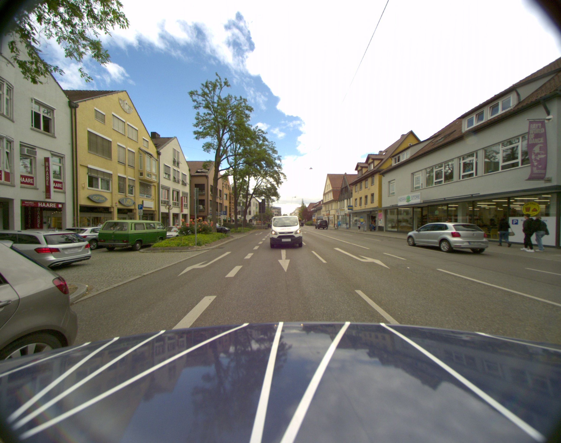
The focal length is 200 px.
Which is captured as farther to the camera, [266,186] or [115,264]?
[266,186]

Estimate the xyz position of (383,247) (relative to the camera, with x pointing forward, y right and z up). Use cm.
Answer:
(1122, 579, -138)

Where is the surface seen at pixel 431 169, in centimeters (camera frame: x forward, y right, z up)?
(1894, 1444, 525)

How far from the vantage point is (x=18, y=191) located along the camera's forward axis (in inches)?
514

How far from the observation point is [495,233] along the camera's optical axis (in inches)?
302

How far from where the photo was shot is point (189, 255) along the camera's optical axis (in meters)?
10.9

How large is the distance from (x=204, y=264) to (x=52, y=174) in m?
16.0

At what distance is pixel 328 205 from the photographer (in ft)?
191

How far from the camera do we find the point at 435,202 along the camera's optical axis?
16.6 metres

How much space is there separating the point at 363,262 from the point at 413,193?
16.1 m

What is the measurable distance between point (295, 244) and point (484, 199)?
13530mm

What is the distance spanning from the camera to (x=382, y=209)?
89.0 ft

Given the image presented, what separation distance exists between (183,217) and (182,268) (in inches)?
1457

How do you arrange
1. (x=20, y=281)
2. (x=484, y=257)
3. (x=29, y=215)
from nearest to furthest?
(x=20, y=281)
(x=484, y=257)
(x=29, y=215)

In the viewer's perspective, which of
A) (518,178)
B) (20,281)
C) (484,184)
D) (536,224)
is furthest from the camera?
(484,184)

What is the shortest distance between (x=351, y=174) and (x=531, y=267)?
126ft

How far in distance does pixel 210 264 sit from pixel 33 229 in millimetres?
19067

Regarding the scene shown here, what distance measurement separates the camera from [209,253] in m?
11.6

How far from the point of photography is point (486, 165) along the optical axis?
13.8 m

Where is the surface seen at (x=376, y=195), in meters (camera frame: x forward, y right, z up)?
(28.94, 13.97, 4.08)

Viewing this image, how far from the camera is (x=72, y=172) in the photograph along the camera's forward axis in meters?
16.4

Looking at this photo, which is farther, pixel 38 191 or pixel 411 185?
pixel 411 185

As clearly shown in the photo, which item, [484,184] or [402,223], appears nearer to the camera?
[484,184]
